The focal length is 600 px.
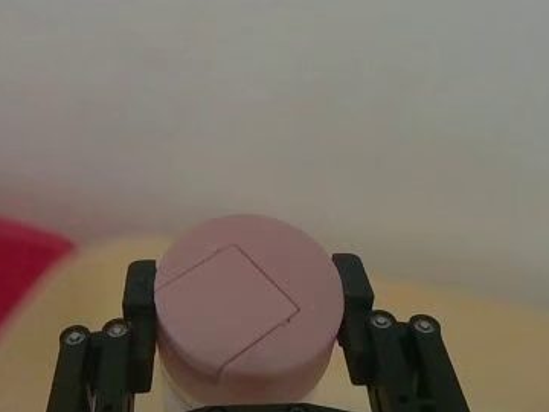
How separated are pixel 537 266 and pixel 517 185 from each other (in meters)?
0.058

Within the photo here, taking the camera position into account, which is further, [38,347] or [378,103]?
[378,103]

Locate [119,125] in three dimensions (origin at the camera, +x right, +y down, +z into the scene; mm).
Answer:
(-102, -53, 386)

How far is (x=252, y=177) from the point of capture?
0.388 meters

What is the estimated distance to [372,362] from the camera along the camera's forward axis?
0.492 ft

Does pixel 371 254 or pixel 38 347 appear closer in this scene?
pixel 38 347

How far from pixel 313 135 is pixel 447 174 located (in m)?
0.081

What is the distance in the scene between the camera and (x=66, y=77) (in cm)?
37.4

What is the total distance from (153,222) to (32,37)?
150 millimetres

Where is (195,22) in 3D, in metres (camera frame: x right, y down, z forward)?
(-0.045, -0.106, 0.337)

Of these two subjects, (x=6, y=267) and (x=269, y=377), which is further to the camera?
(x=6, y=267)

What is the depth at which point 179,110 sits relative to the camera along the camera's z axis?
37.2cm

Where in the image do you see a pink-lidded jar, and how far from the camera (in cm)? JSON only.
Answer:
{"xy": [243, 325], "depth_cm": 14.7}

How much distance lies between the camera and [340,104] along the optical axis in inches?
13.71

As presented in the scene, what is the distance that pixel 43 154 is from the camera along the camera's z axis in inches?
16.21

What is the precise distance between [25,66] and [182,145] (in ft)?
0.381

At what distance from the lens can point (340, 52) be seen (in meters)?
0.331

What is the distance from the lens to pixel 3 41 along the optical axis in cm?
36.8
